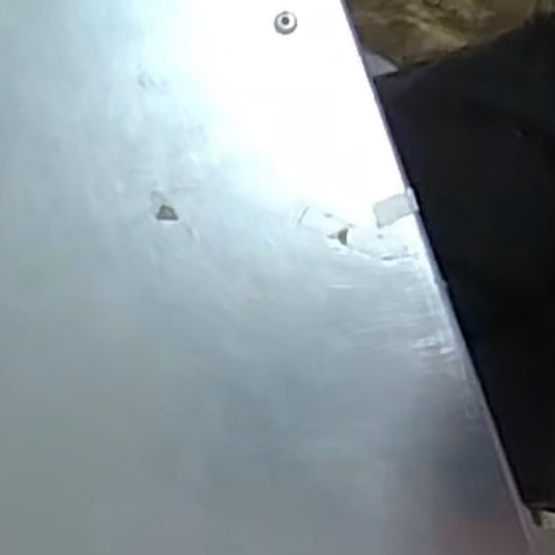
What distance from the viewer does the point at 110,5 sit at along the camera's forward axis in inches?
14.35

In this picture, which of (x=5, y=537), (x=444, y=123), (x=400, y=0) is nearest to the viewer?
(x=5, y=537)

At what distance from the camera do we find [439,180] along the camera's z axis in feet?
1.510

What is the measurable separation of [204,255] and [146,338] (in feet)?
0.117

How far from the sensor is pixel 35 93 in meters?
0.353

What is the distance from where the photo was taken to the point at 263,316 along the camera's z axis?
13.74 inches

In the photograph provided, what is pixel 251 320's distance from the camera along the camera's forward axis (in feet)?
1.144

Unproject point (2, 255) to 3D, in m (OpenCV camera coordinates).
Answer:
(-0.097, -0.008, 0.344)

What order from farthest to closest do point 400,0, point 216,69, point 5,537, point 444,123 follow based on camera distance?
point 400,0
point 444,123
point 216,69
point 5,537

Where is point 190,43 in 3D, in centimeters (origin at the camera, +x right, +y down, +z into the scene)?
(-3.2, -8.7, 36.3)

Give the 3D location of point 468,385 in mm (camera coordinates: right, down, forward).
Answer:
(65, 36, 347)

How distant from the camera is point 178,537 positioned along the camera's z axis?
335 mm

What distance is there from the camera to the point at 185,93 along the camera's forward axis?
1.176 feet

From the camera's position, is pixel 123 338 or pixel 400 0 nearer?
pixel 123 338

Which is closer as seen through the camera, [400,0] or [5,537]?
[5,537]

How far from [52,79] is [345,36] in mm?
109

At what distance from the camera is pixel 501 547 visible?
0.340 meters

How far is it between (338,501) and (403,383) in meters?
0.045

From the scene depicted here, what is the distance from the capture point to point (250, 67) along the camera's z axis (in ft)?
1.190

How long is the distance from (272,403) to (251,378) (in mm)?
11

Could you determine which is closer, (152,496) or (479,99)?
(152,496)

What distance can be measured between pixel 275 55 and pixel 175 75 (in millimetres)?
38

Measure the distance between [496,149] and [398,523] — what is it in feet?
0.637
